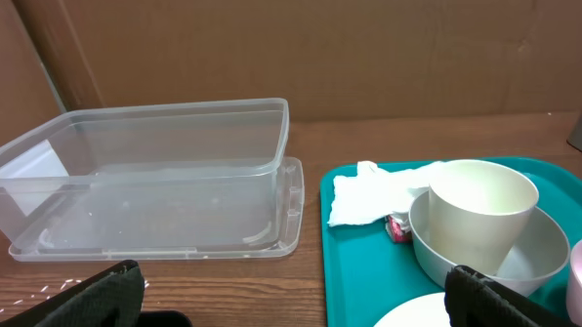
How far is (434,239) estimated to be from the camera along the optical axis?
263mm

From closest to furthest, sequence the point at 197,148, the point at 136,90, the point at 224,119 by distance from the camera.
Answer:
the point at 224,119 → the point at 197,148 → the point at 136,90

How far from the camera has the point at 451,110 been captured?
59.0cm

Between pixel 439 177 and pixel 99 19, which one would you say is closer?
pixel 439 177

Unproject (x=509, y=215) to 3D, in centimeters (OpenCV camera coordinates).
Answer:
(15.0, 3.6, 21.3)

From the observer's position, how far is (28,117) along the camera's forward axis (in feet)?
2.004

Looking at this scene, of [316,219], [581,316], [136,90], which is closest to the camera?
[581,316]

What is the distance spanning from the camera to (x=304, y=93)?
0.601 metres

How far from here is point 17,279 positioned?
1.066 ft

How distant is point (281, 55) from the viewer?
0.567m

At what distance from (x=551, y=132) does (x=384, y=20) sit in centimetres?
32.7

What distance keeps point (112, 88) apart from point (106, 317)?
67.2 centimetres

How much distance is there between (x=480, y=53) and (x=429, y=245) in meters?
0.411

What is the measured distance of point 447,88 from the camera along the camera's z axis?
1.864 feet

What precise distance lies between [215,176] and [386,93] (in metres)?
0.416

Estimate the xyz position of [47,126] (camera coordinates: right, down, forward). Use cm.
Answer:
(-30.6, -4.7, 40.1)

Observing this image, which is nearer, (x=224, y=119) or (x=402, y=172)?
(x=402, y=172)

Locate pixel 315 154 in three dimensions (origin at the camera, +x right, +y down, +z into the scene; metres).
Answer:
(0.039, -0.014, 0.497)

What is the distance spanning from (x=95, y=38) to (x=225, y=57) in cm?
24.7

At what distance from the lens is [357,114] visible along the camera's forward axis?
61.2 cm

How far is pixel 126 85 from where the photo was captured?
0.636m

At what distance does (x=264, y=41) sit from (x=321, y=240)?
1.238ft

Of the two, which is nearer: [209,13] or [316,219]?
[316,219]
